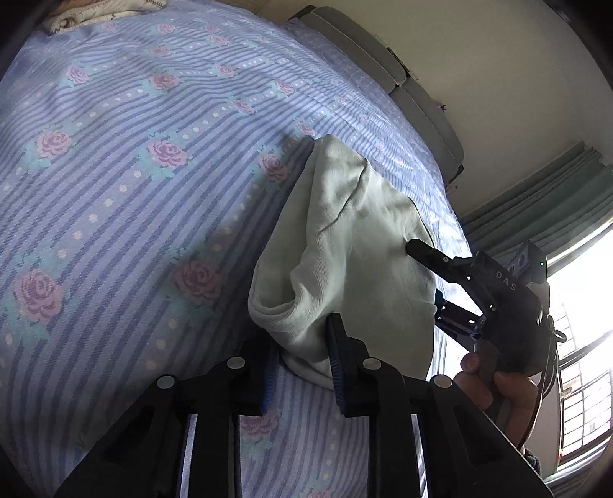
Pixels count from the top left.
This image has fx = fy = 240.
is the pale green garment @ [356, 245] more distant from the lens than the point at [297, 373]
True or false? True
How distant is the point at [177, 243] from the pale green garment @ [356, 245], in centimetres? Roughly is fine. 10 centimetres
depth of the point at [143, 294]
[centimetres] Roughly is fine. 7 centimetres
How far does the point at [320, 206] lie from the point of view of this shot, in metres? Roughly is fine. 0.13 metres
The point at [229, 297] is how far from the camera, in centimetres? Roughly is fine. 10 centimetres
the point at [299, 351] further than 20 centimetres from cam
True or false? False
